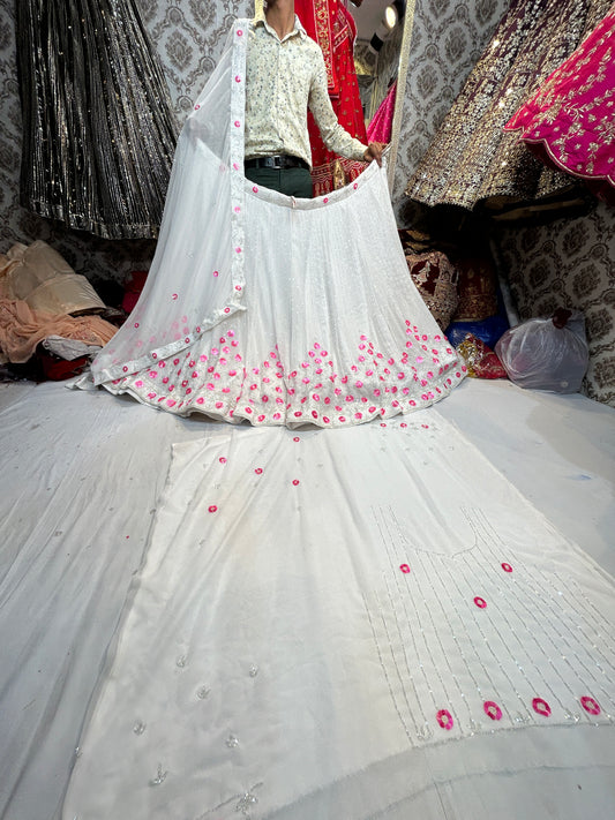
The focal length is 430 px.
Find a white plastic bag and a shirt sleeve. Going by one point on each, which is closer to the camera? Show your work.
White plastic bag: at (546, 352), depth ≈ 180.9 cm
Shirt sleeve: at (330, 118), depth ≈ 163.0 cm
Depths: 163.0 < 180.9
Answer: shirt sleeve
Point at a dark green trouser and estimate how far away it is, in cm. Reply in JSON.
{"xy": [283, 180], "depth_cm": 153.6}
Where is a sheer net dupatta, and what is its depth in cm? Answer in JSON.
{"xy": [192, 231], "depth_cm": 152.5}
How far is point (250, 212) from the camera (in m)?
1.48
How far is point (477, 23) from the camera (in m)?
2.09
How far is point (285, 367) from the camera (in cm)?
153.0
